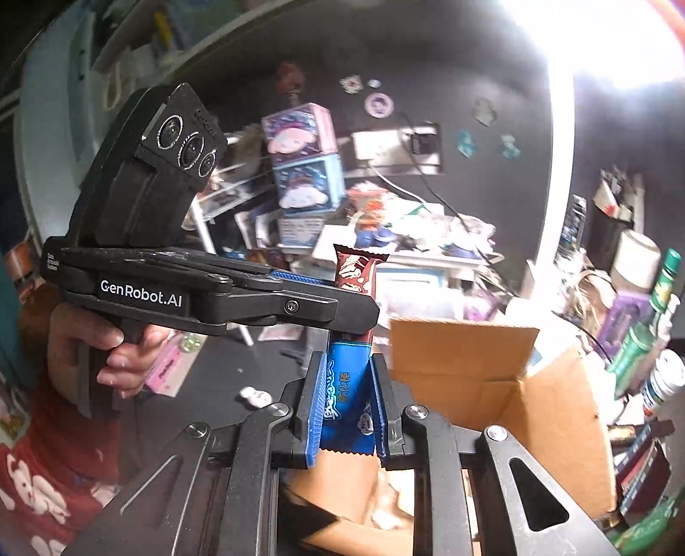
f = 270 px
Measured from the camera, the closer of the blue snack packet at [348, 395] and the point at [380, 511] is the blue snack packet at [348, 395].
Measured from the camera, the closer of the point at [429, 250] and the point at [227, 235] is the point at [429, 250].
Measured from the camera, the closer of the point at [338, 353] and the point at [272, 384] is the point at [338, 353].
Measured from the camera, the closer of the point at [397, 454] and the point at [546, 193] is the point at [397, 454].
